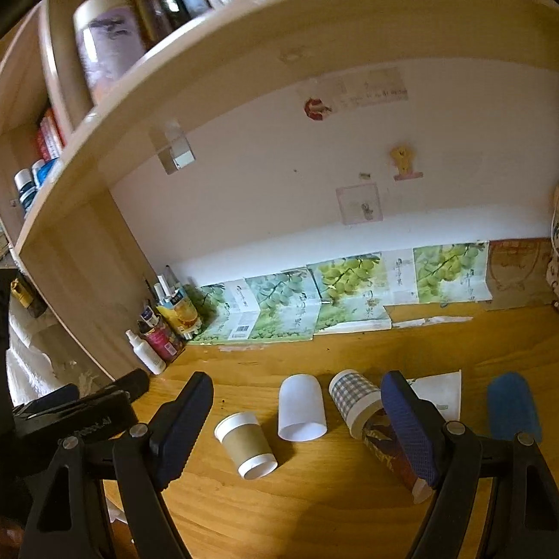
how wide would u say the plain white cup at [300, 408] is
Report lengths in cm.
6.4 cm.
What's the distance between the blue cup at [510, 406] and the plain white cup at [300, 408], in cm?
26.7 cm.
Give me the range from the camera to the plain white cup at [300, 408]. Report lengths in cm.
33.1 cm.
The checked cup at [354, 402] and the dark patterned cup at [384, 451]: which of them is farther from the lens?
The checked cup.
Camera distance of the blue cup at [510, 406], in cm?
21.6 cm.
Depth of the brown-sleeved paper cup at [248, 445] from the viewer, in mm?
306 mm.
